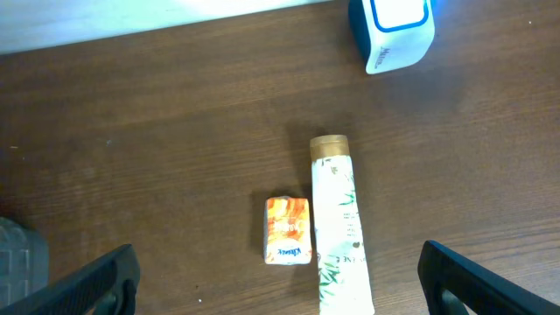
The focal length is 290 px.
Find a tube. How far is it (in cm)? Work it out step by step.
Pixel: (345, 290)
Endpoints: (315, 227), (360, 224)
Span in pixels = √((360 - 315)² + (227 - 224)²) = 45 px
Actual span ≈ 5.1 cm
Distance from the camera = focal length × actual span / span in pixels = 290 × 5.1 / 45 = 32.9 cm
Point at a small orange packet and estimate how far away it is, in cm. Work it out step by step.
Pixel: (289, 250)
Endpoints: (288, 197), (288, 264)
Span in pixels = 264 - 197 = 67 px
Actual span ≈ 7.9 cm
Distance from the camera = focal length × actual span / span in pixels = 290 × 7.9 / 67 = 34.2 cm
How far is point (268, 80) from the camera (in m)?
0.416
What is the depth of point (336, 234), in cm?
32.4
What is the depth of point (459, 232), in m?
0.364
